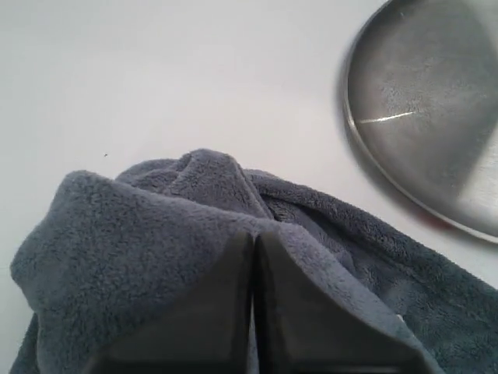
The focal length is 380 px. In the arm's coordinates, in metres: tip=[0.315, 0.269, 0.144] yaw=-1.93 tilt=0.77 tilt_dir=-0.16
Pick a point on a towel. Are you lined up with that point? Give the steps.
Towel: at (120, 245)
Going straight down, the gripper lands at: (288, 307)
Offset right in the picture ≈ -0.058 m
Offset up in the picture ≈ 0.017 m
Picture right, in the arm's axes = (cos(yaw), sin(yaw)) = (cos(-1.93), sin(-1.93)) = (-0.352, -0.936)
Picture up, in the arm's axes = (-sin(yaw), cos(yaw)) = (0.936, -0.352)
Move = offset right · picture right + offset up · picture up = -0.058 · (-0.352, -0.936) + 0.017 · (0.936, -0.352) = (0.036, 0.048) m
New position = tip + move = (0.315, 0.269) + (0.036, 0.048) = (0.351, 0.317) m
Distance to move = √(0.036² + 0.048²) = 0.060 m
Lined up (within 0.02 m)? 0.060 ≥ 0.02, so no
